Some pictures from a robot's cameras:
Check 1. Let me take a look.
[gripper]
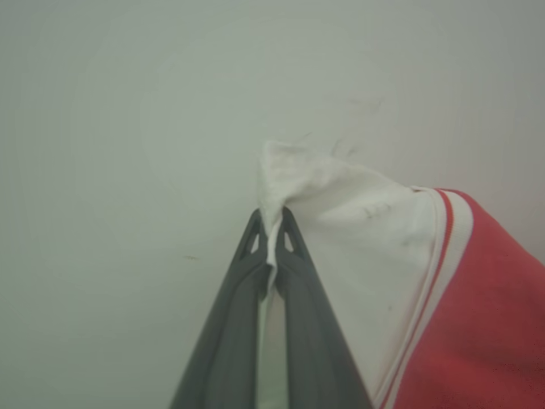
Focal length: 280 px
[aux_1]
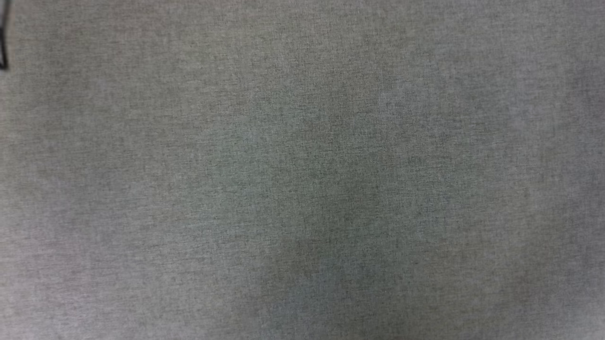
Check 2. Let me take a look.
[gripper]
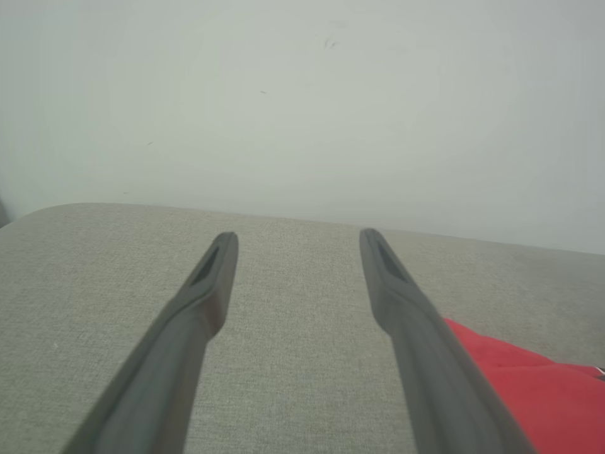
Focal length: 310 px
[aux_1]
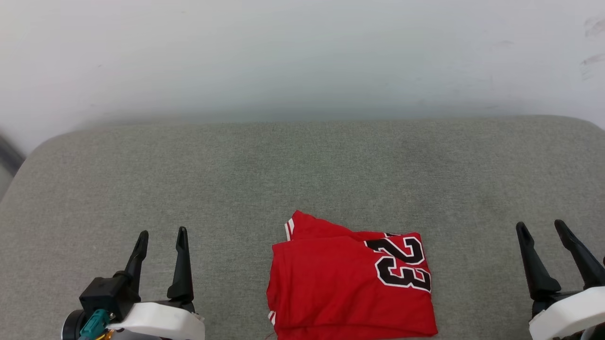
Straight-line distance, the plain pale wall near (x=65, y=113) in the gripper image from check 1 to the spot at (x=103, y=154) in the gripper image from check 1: 0.04 m.
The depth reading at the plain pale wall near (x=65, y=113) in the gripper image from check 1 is 0.20 m.
